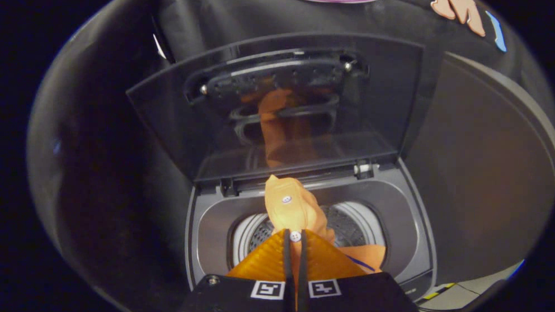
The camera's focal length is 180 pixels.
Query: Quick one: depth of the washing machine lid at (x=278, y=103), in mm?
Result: 183 millimetres
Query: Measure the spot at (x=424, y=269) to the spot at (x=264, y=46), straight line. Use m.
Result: 0.360 metres
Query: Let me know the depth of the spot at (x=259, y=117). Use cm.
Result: 19.6 centimetres
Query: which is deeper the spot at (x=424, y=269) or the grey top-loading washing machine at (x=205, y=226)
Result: the grey top-loading washing machine at (x=205, y=226)
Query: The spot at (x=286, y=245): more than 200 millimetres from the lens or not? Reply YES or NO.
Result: NO
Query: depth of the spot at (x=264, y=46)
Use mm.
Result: 134 millimetres
